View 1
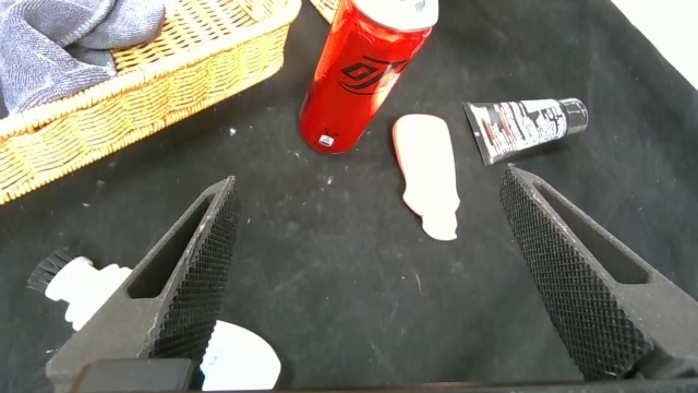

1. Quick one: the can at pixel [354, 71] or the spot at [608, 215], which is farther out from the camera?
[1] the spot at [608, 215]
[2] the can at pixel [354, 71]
1
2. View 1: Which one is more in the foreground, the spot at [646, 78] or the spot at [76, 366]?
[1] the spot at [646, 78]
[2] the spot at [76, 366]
2
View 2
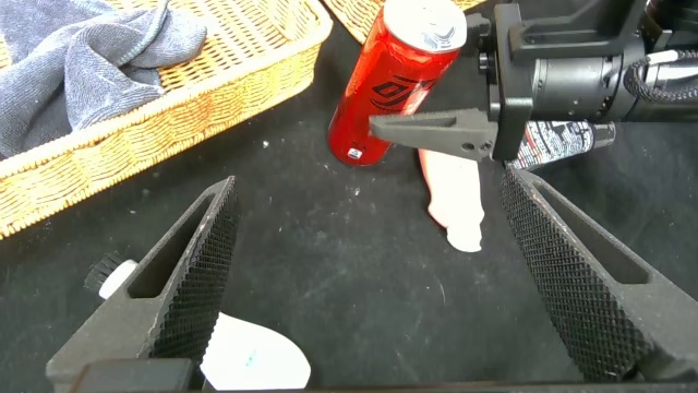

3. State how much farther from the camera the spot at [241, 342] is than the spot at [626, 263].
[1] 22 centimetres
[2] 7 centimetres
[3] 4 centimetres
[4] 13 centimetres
4
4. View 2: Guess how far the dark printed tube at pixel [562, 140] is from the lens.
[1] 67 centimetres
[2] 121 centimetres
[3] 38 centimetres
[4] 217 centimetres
3
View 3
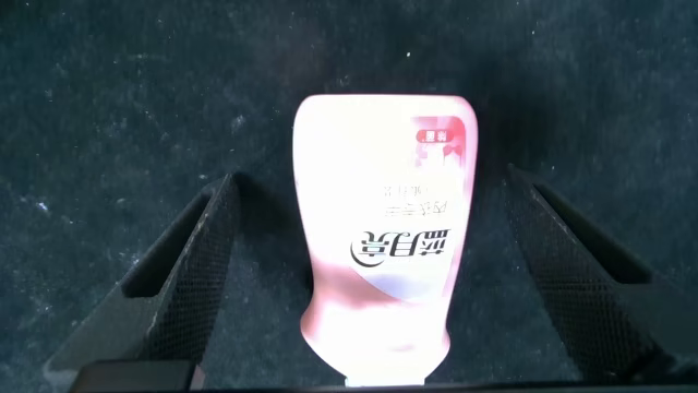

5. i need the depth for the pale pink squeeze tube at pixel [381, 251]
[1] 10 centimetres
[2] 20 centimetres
1
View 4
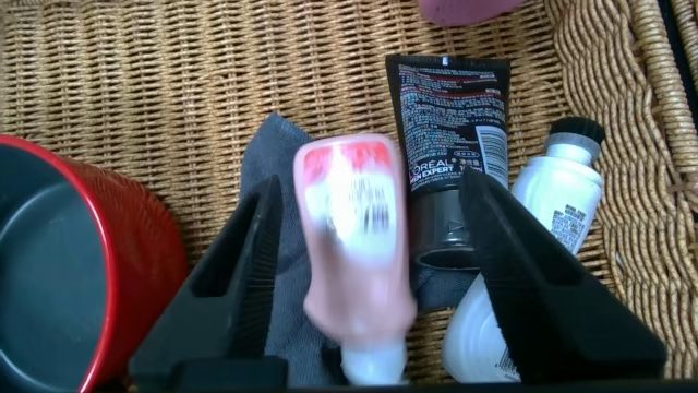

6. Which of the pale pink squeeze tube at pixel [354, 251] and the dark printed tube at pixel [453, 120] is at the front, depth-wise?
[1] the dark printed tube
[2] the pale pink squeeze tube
2
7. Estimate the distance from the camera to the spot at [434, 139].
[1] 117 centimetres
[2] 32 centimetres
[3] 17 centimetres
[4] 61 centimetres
3
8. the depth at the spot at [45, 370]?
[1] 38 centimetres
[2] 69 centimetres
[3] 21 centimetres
3
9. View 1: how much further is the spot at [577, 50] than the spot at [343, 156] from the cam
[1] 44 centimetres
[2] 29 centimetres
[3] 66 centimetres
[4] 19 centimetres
4
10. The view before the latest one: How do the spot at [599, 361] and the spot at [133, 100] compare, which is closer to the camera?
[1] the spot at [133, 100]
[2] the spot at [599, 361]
2
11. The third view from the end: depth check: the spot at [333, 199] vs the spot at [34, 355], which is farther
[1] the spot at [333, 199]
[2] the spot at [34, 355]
1
